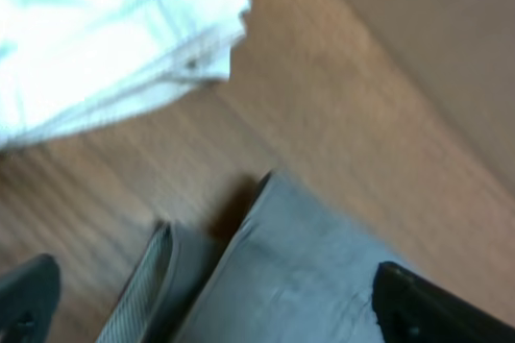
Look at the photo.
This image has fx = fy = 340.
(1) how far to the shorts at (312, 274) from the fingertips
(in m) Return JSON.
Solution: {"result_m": 0.139}
